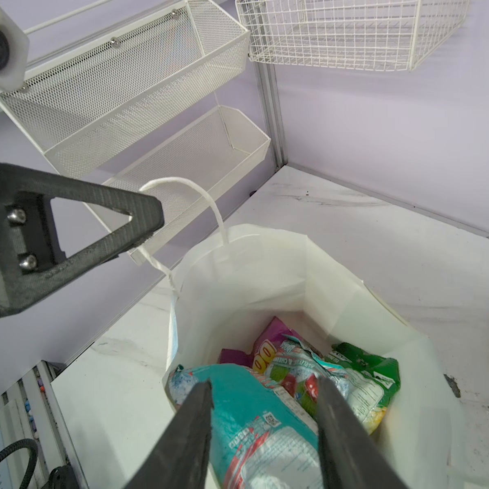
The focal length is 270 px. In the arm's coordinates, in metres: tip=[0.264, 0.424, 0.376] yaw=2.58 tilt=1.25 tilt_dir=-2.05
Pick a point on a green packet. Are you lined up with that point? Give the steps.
Green packet: at (363, 374)
Going straight down, the gripper lands at: (323, 487)
Error right in the picture ≈ 0.061 m
Error up in the picture ≈ 0.065 m
Picture right, in the arm's axes = (cos(yaw), sin(yaw)) = (cos(2.58), sin(2.58)) = (-0.846, 0.533)
Picture up, in the arm's axes = (-sin(yaw), cos(yaw)) = (-0.533, -0.846)
Move = error right * picture right + error up * picture up = 0.061 * (-0.846, 0.533) + 0.065 * (-0.533, -0.846) = (-0.086, -0.022) m
Target = tip + move = (0.264, 0.424) + (-0.086, -0.022) = (0.178, 0.402) m
Length of the move = sqrt((-0.086)^2 + (-0.022)^2) = 0.089 m
Lined up (within 0.02 m)? 0.089 >= 0.02, so no
